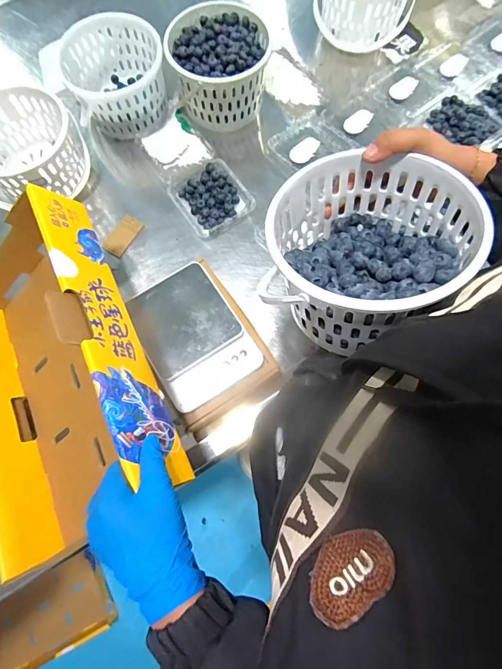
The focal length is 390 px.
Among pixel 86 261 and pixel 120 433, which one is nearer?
pixel 120 433

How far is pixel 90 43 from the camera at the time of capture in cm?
70.7

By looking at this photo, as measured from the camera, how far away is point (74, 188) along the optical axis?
0.689 m

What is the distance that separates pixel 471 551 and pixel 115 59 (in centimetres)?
92.7

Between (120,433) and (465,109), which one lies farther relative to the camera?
(465,109)

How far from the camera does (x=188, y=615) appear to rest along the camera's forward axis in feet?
0.929

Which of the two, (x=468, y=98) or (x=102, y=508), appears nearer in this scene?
(x=102, y=508)

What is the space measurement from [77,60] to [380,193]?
0.664 m

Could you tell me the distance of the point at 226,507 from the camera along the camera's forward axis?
1345 millimetres

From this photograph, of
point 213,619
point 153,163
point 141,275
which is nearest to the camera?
point 213,619

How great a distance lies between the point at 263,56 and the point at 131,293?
462 mm

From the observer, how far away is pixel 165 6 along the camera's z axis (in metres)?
0.884

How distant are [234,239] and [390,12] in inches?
21.02

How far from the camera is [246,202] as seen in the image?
67.1 centimetres

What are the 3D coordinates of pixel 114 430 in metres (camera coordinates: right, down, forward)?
(-0.124, 0.087, 0.353)

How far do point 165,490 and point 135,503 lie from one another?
2.5cm

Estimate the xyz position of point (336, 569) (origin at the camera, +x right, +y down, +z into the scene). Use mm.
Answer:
(38, 104, 174)

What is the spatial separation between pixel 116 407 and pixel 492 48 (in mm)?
1006

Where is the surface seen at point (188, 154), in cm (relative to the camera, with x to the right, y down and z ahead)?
(-11.8, -34.2, 72.7)

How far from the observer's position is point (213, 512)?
132.0 centimetres

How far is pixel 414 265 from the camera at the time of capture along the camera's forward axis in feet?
1.068

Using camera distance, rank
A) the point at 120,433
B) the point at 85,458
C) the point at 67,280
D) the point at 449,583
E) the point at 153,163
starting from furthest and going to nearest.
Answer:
1. the point at 153,163
2. the point at 85,458
3. the point at 67,280
4. the point at 120,433
5. the point at 449,583

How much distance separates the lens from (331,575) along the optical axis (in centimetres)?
17.3
